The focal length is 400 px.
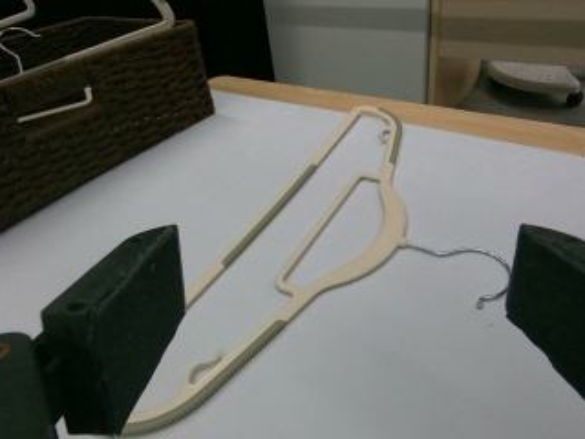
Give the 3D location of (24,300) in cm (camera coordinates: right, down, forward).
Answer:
(-21.1, 6.4, 32.1)

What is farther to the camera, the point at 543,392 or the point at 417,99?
the point at 417,99

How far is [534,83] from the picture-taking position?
1.59 m

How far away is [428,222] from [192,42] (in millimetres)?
366

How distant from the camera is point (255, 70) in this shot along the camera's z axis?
5.187ft

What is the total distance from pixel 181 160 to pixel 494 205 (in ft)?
1.09

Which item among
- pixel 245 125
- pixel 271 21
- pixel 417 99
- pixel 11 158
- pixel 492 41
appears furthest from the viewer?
pixel 271 21

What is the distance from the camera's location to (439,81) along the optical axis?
4.882 feet

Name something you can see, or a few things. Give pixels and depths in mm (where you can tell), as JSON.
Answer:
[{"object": "table hanger", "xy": [335, 238]}, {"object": "basket", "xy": [33, 138], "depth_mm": 394}]

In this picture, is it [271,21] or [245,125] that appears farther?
[271,21]

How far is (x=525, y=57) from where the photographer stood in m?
1.24

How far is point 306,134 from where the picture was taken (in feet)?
1.52

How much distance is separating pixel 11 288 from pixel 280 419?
0.26m

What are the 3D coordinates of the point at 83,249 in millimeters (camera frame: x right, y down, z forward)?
(-187, 27, 362)

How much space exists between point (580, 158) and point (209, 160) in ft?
1.22

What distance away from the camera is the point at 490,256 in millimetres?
276

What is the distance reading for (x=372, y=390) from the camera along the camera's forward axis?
21.7 cm

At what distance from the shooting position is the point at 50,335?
64 mm
